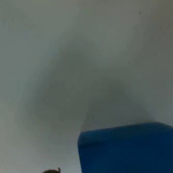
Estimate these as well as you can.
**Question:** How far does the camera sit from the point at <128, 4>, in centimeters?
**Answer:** 20.2 cm or so.

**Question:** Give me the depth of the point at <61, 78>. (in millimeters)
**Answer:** I'd estimate 199 mm.

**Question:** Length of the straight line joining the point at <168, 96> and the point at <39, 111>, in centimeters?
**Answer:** Around 8.0 cm, point to point.

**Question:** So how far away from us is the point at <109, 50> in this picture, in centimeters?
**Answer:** The depth is 20.0 cm.

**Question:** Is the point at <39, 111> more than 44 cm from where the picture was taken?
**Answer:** no

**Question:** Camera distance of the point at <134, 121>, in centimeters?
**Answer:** About 19.8 cm from the camera.

